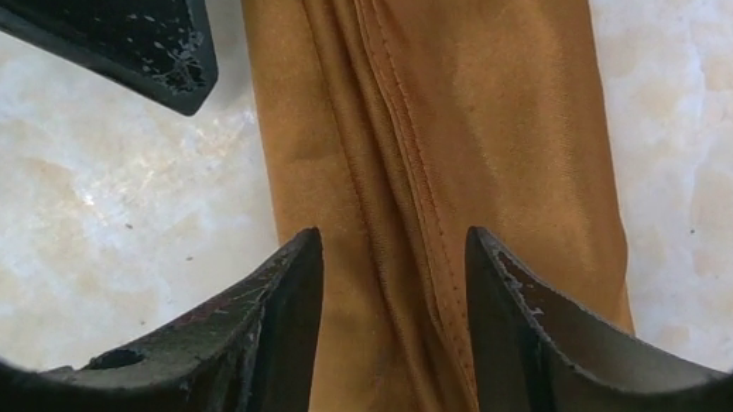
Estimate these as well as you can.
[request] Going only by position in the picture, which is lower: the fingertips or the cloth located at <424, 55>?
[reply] In the picture, the fingertips appear lower than the cloth located at <424, 55>.
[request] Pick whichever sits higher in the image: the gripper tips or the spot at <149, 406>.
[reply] In the image, the gripper tips appear higher than the spot at <149, 406>.
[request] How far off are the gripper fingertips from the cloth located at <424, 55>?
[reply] Close to 50mm.
